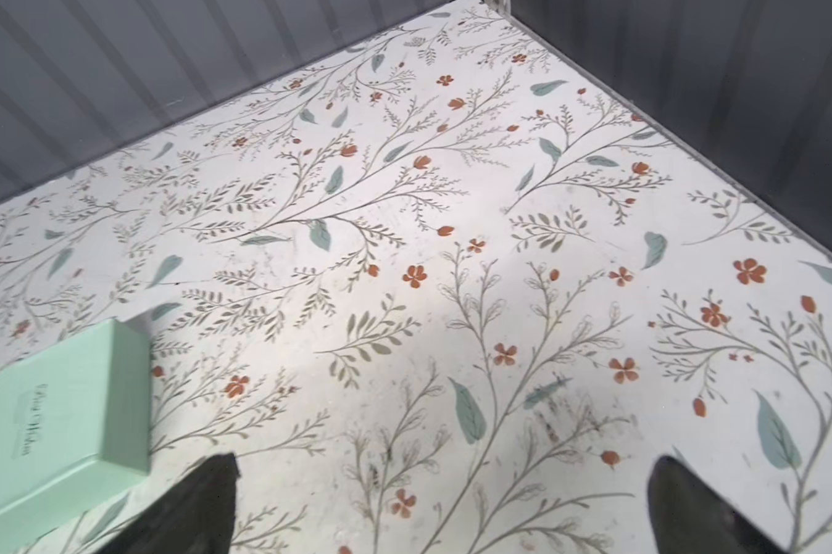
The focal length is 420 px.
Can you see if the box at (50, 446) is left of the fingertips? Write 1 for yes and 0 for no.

1

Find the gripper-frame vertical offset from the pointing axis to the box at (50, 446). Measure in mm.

The TCP, moving up or down in the tool frame to center on the box at (50, 446), needs to go 97 millimeters down.

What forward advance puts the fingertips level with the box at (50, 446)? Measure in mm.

The forward distance from the fingertips along the approach axis to the box at (50, 446) is 85 millimeters.

